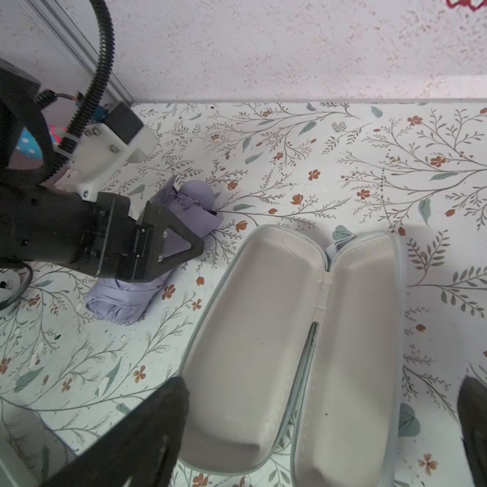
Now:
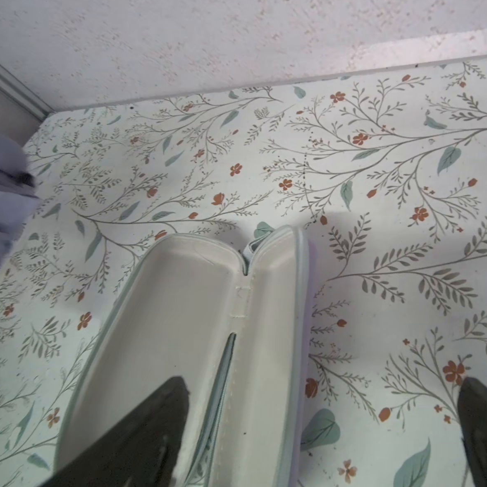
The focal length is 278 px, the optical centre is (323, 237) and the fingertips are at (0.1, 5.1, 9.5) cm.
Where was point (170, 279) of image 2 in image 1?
[261, 266]
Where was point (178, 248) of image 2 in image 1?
[269, 238]
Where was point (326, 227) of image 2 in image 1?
[405, 238]
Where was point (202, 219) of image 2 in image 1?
[281, 216]
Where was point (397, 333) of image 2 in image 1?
[478, 344]
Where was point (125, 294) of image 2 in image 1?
[228, 274]
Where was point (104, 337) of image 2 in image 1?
[208, 312]
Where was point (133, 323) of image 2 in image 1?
[232, 299]
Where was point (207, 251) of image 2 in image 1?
[292, 245]
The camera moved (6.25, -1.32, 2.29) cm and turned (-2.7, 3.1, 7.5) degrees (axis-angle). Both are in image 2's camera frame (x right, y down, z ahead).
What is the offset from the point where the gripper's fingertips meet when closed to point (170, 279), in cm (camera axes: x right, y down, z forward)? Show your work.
Match in image 1: (261, 266)
Lens distortion: small
Corrected for the turn = (261, 266) rotated by (2.7, -3.1, -7.5) degrees = (249, 262)
Disparity in x = 249 − 170 = 79 px
Pixels from centre = 249 − 323 = -74 px
Depth = (focal length × move right − pixels from centre × move ahead) ÷ disparity = (278 × 6.25 − (-74) × 2.29) ÷ 79 = (1737.5 − (-169.46)) ÷ 79 = 1906.96 ÷ 79 = 24.1 cm
Right of the camera ≈ -13.3 cm
Down from the camera ≈ 3.5 cm
Offset = (right, down, depth) − fingertips = (-13.3, 3.5, 24.1) − (0.1, 5.1, 9.5) = (-13.4, -1.6, 14.6) cm
Between the fingers? no
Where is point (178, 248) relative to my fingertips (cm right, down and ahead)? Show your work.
Match in image 1: (269, 238)
Lens distortion: small
Corrected for the turn = (269, 238) rotated by (2.7, -3.1, -7.5) degrees = (253, 233)
Disparity in x = 253 − 178 = 75 px
Pixels from centre = 253 − 323 = -70 px
Depth = (focal length × move right − pixels from centre × move ahead) ÷ disparity = (278 × 6.25 − (-70) × 2.29) ÷ 75 = (1737.5 − (-160.3)) ÷ 75 = 1897.8 ÷ 75 = 25.3 cm
Right of the camera = (x − centre x) × depth ÷ focal length = (178 − 323) × 25.3 ÷ 278 = -13.2 cm
Down from the camera = (y − centre y) × depth ÷ focal length = (248 − 237) × 25.3 ÷ 278 = 1.0 cm
Offset = (right, down, depth) − fingertips = (-13.2, 1.0, 25.3) − (0.1, 5.1, 9.5) = (-13.3, -4.1, 15.8) cm
Between the fingers? no
